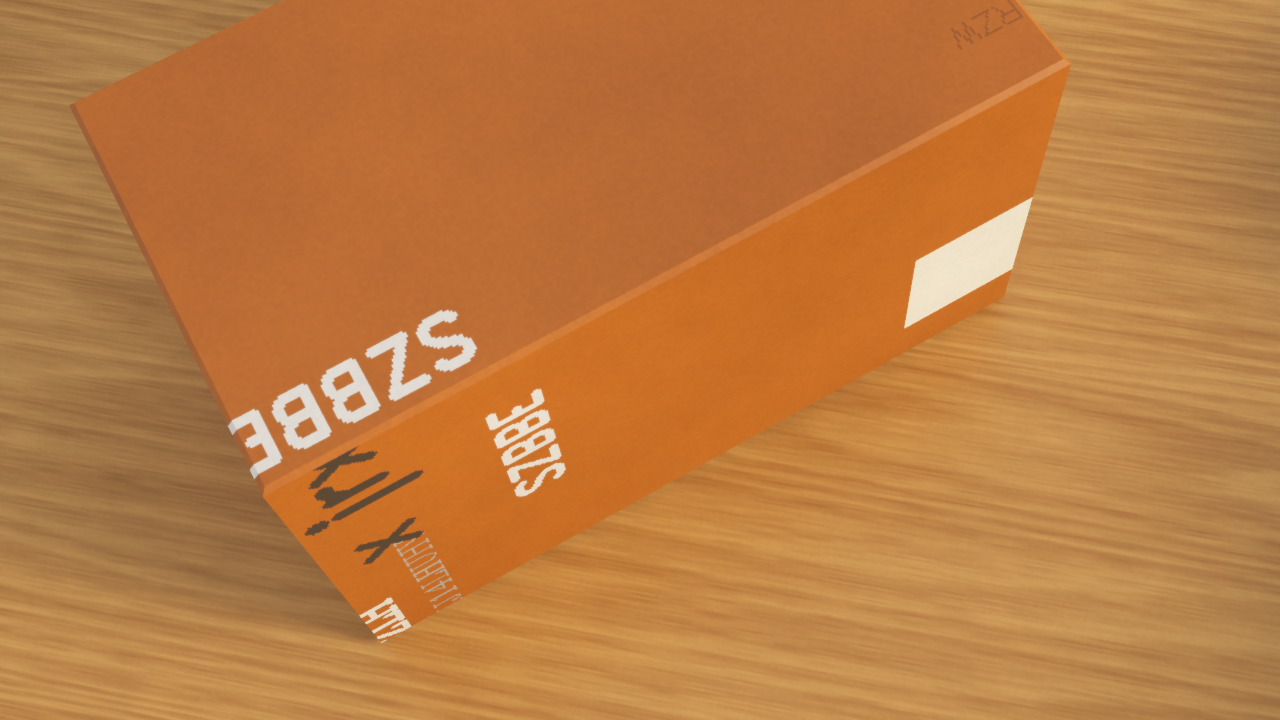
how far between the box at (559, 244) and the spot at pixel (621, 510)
7.3 cm
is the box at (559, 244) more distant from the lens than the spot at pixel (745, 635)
no
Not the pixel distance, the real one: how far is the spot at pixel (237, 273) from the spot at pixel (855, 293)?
9.1 cm
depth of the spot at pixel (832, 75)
22.7 cm
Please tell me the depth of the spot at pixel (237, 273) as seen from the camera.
22.1 cm
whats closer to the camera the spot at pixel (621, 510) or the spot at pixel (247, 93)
the spot at pixel (247, 93)
